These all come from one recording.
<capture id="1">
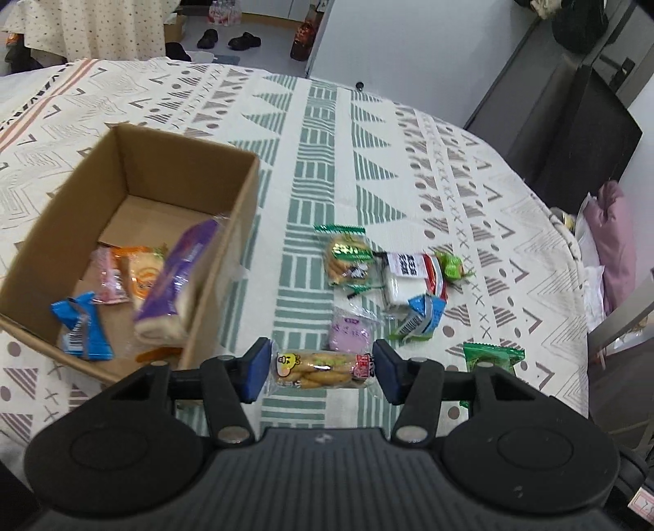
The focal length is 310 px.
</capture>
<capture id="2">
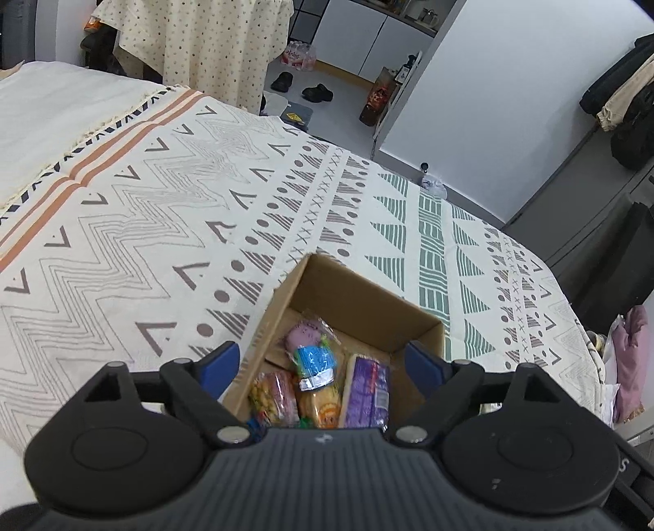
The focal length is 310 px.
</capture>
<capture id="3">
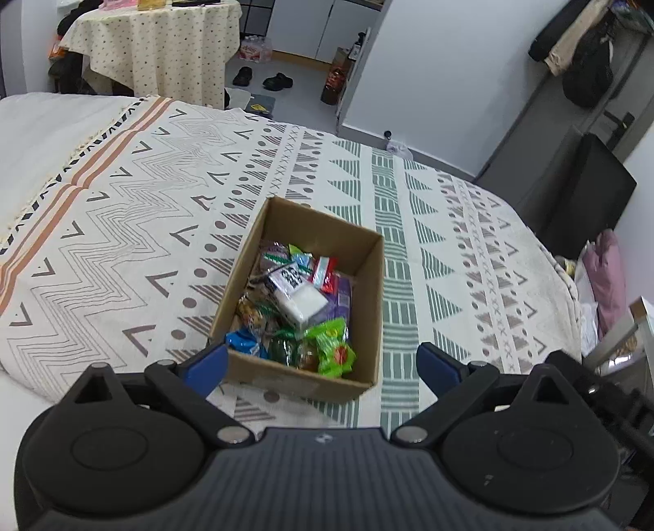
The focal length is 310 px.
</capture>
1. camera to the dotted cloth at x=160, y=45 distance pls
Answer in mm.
561
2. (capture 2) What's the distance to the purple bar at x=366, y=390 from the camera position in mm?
272
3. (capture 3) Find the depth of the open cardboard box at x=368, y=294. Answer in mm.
349
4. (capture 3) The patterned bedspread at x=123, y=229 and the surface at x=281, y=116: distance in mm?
1444
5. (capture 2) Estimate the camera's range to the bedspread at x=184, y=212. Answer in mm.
373
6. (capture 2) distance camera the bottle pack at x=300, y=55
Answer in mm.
1944
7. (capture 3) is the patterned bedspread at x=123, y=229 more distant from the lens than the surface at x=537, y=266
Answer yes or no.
No.
